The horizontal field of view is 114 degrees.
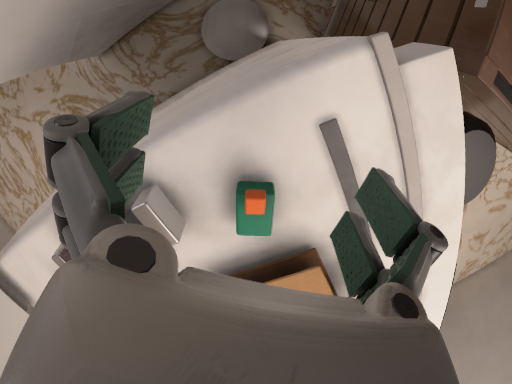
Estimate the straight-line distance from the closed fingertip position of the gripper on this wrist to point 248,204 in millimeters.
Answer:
72

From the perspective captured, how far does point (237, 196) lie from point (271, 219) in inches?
1.45

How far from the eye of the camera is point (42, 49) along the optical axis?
0.46 m

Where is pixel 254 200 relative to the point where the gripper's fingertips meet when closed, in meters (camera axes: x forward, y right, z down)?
(0.067, 0.000, 0.016)

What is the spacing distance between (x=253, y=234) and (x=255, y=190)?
0.153 ft

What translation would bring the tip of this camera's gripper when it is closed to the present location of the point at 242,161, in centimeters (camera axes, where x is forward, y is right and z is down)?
(8.4, -1.0, -1.6)

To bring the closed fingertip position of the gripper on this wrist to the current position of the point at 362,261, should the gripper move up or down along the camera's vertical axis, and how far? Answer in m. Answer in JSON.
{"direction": "down", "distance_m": 0.042}

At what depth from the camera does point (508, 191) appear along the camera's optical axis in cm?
126.3

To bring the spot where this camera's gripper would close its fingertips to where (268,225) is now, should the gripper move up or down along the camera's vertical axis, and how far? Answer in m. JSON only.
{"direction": "down", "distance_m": 0.038}

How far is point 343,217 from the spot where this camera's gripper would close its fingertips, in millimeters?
57

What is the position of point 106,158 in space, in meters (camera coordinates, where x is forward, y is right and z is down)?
(0.079, -0.052, -0.012)

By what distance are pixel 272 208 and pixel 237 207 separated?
29 mm

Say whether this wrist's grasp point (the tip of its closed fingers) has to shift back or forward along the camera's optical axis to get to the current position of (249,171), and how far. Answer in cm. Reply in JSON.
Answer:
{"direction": "forward", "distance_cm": 8.9}

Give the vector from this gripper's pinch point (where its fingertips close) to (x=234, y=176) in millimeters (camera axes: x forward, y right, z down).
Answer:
(91, -18, -4)

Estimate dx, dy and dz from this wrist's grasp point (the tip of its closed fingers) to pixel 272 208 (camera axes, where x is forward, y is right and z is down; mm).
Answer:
(85, 15, 23)

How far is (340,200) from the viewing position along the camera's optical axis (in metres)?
0.23

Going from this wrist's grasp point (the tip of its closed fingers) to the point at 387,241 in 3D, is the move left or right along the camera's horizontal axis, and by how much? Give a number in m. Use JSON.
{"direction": "right", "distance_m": 0.057}

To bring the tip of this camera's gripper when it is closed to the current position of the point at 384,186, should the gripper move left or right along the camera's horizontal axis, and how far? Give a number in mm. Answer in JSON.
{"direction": "right", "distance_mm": 61}

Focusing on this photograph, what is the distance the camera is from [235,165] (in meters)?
0.21

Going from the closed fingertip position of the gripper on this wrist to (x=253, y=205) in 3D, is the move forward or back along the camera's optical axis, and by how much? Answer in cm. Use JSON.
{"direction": "forward", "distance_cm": 7.0}
